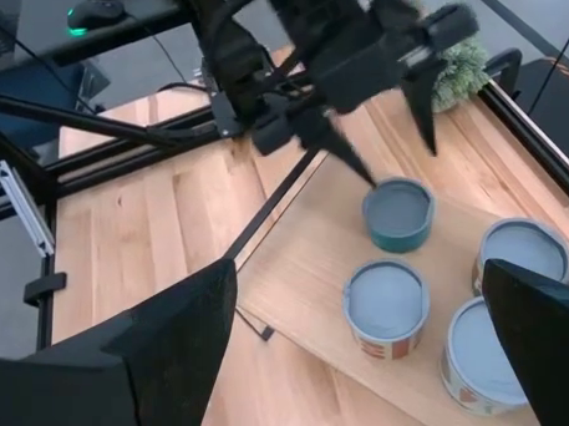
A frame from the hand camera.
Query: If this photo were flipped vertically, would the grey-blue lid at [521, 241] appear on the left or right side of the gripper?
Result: right
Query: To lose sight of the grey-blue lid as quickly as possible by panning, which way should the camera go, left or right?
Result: left
